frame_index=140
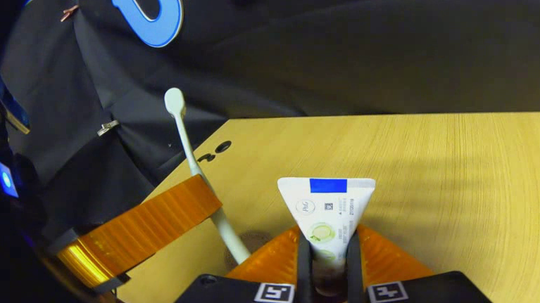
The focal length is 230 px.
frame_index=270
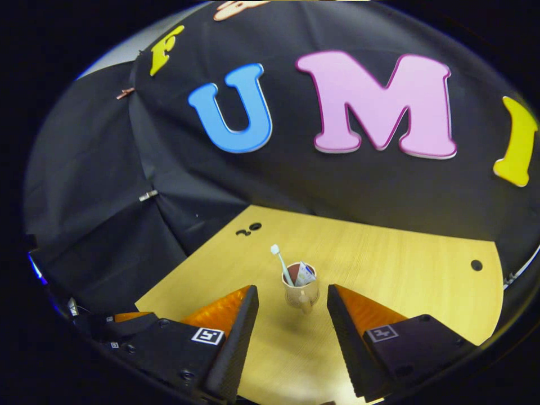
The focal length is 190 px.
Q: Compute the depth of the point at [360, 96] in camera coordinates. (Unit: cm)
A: About 29.1 centimeters
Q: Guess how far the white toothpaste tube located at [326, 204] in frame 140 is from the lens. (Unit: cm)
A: About 11.4 centimeters
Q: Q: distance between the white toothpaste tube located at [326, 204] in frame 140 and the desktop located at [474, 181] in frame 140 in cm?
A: About 21.1 centimeters
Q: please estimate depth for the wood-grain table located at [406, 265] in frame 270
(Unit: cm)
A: About 36.4 centimeters
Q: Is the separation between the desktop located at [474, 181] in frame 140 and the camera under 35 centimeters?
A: Yes
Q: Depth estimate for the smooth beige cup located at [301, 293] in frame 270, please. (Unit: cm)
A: About 31.3 centimeters
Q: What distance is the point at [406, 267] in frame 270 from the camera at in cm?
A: About 35.6 centimeters
